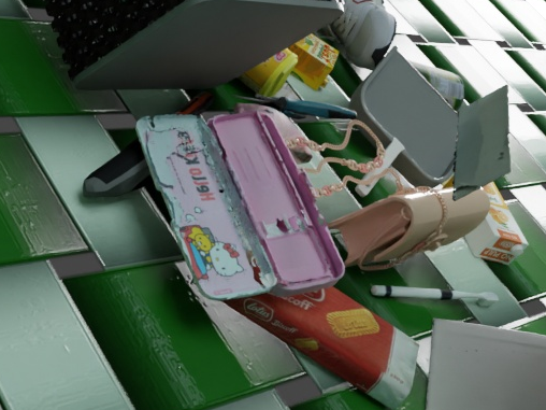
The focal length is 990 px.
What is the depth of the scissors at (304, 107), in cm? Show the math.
Edge pixels: (239, 100), (356, 117)
True size parallel to the image plane: about 13.8 cm
Size in the image = sqrt((356 - 239)^2 + (117 - 100)^2) = 118 px
Depth = focal length * true size / size in the image = 990 * 13.8 / 118 = 115.8 cm
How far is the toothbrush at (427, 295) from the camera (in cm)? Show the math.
Edge pixels: (370, 290), (499, 299)
True size parallel to the image plane: about 14.0 cm
Size in the image = sqrt((499 - 370)^2 + (299 - 290)^2) = 129 px
Depth = focal length * true size / size in the image = 990 * 14.0 / 129 = 107.4 cm
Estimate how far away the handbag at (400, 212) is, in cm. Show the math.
Edge pixels: (343, 260), (488, 195)
True size parallel to the image plane: about 17.0 cm
Size in the image = sqrt((488 - 343)^2 + (260 - 195)^2) = 159 px
Depth = focal length * true size / size in the image = 990 * 17.0 / 159 = 105.8 cm
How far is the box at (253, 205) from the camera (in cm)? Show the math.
Edge pixels: (137, 123), (343, 274)
True size parallel to the image plane: about 23.5 cm
Size in the image = sqrt((343 - 137)^2 + (274 - 123)^2) = 255 px
Depth = focal length * true size / size in the image = 990 * 23.5 / 255 = 91.2 cm
